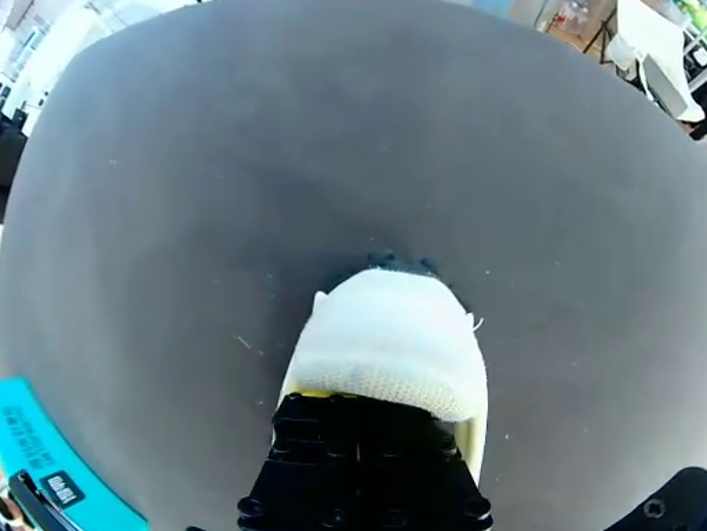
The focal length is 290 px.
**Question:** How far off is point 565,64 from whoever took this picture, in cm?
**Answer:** 17.3

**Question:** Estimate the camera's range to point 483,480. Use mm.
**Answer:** 151

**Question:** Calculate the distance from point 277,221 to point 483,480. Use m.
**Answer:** 0.233

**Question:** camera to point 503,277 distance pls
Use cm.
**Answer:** 16.5

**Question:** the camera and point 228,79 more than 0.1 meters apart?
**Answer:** yes

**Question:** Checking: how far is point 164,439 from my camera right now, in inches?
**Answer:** 7.0

